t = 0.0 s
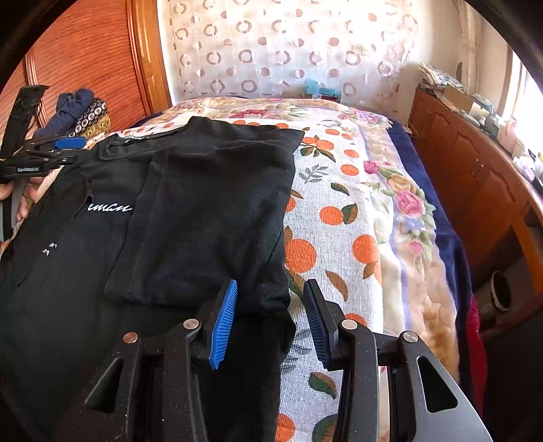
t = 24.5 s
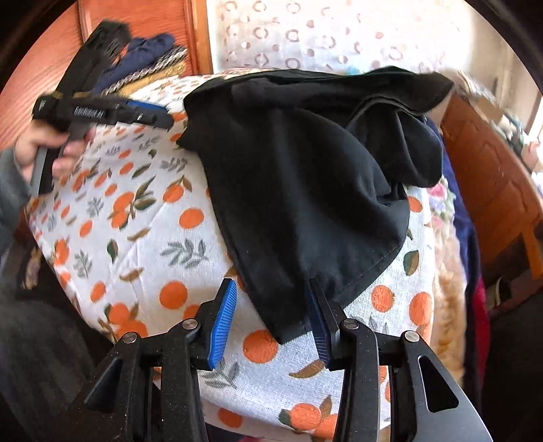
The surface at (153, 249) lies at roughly 6.5 inches from the camera.
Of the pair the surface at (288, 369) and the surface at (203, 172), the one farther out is the surface at (203, 172).
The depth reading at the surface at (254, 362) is 4.8 inches.
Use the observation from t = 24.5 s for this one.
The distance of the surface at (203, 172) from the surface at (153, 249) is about 3.9 inches.
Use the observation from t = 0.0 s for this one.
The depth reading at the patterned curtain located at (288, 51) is 52.5 inches.
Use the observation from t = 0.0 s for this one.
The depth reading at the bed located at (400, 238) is 18.8 inches.
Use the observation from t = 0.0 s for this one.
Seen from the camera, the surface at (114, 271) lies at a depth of 5.3 inches.
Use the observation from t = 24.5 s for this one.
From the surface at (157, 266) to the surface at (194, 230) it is 1.8 inches.
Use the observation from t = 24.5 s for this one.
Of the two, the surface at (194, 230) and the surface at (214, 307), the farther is the surface at (194, 230).
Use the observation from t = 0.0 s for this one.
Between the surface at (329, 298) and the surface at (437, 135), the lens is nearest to the surface at (329, 298).
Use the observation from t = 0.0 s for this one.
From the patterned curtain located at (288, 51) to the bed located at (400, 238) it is 71.1 inches.
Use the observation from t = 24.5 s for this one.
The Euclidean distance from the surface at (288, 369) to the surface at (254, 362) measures 0.9 inches.
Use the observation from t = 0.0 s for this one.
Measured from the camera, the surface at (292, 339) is 4.4 inches away.
